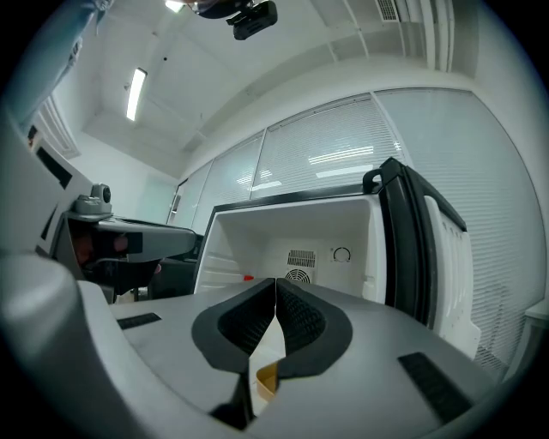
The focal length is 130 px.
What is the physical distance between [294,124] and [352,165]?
767 millimetres

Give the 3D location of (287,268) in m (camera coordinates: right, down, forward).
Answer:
(0.041, 0.170, 0.411)

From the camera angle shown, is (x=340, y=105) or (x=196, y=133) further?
(x=196, y=133)

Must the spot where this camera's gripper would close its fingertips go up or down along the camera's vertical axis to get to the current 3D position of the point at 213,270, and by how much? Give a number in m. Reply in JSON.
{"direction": "down", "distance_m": 0.097}

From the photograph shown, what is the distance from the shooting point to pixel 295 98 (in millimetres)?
1219

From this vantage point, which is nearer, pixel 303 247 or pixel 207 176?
pixel 303 247

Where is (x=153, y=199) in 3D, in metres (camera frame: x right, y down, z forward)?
(-3.308, -0.490, 2.776)

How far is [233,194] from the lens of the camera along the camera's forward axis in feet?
4.181

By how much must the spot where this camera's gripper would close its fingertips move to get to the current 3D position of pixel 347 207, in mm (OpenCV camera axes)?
(123, -68, 87)

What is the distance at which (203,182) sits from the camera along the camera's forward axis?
1955 millimetres

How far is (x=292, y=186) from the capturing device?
2.874 ft

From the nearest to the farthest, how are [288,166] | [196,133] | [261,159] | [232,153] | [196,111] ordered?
[288,166]
[261,159]
[232,153]
[196,111]
[196,133]

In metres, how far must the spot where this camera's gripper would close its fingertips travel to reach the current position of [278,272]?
0.347

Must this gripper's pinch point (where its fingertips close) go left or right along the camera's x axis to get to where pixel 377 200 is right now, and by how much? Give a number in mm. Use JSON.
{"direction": "right", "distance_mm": 149}

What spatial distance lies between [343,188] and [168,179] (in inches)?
174.14

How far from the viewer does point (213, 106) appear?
2011 millimetres

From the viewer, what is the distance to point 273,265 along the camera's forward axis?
1.460 ft

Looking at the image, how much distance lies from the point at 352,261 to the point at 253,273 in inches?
12.81

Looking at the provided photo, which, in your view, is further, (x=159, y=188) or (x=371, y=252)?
(x=159, y=188)

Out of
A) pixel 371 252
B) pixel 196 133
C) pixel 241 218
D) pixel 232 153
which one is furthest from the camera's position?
pixel 196 133

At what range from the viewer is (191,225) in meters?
1.738

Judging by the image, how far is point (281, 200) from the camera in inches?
10.11

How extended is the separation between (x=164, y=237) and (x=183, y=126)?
153.51 inches

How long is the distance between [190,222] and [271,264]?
75.08 inches

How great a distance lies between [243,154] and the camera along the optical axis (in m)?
1.447

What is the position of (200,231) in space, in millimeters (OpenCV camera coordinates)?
(-945, 184, 1504)

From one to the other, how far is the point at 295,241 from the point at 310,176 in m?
0.550
